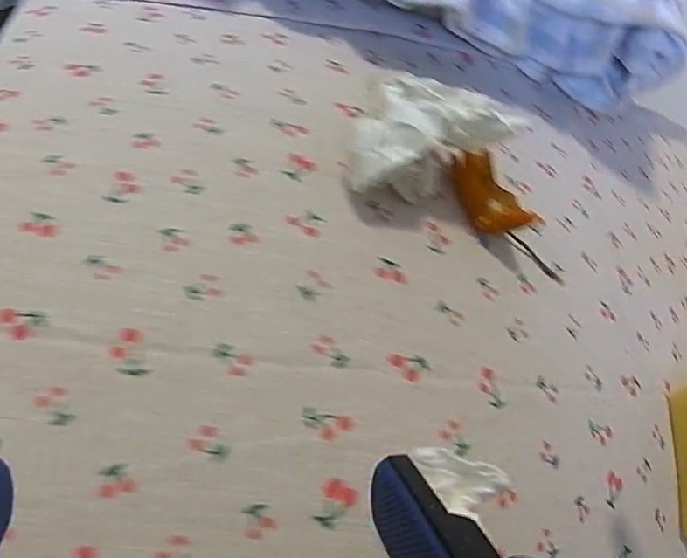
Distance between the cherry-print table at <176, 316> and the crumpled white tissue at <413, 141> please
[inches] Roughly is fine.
5

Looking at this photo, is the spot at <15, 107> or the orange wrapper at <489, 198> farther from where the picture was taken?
orange wrapper at <489, 198>

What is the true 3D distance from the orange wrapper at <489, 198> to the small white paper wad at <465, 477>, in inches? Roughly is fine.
6

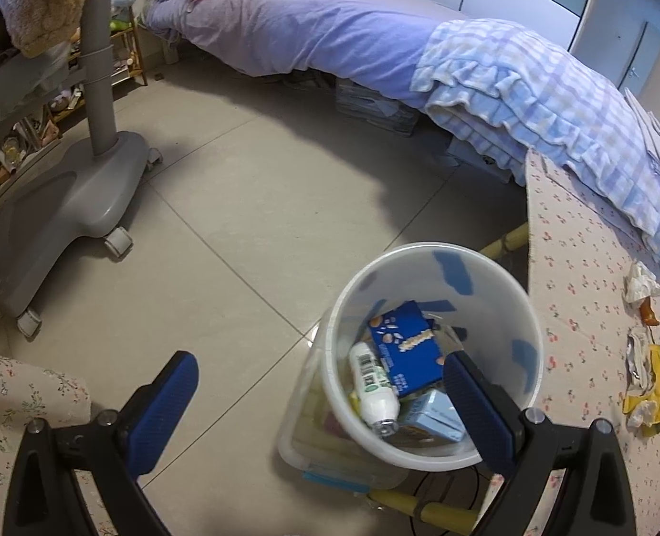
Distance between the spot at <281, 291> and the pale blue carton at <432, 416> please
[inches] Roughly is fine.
15

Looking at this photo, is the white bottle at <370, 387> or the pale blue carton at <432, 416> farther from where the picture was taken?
white bottle

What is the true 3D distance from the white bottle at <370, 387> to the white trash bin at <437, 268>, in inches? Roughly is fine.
5

